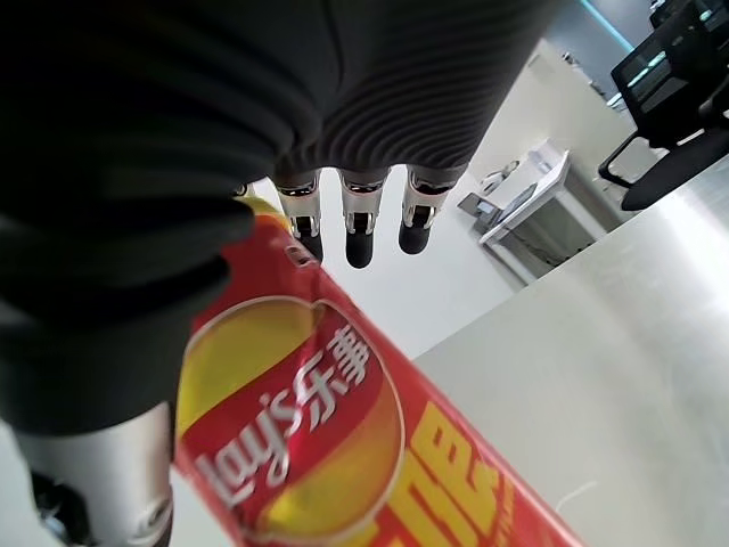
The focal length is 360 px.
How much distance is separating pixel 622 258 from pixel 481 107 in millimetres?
475

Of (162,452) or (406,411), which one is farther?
(406,411)

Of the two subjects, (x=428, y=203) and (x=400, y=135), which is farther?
(x=428, y=203)

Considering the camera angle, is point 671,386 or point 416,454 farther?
point 671,386

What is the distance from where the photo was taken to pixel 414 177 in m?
0.111

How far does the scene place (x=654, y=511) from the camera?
18.2 cm

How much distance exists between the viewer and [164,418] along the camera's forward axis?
0.063 m

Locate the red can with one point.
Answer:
(341, 433)

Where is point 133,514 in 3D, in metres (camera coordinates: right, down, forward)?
(-0.036, 0.038, 0.061)

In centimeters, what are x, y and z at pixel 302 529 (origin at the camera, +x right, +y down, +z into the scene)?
(-1.0, 5.0, 7.6)

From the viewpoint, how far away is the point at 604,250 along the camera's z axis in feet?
1.619

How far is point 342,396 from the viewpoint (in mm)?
86

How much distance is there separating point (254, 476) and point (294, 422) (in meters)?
0.014

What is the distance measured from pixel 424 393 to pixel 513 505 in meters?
0.030

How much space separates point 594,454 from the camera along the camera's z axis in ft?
0.788

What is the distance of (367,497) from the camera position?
0.078m

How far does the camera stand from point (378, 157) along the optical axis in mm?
84

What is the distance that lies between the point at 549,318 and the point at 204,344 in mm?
471
